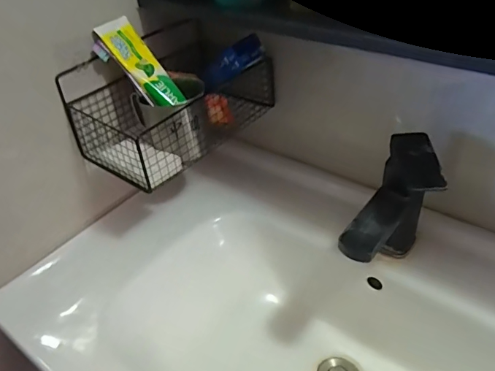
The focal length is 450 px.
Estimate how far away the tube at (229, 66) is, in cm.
63.9
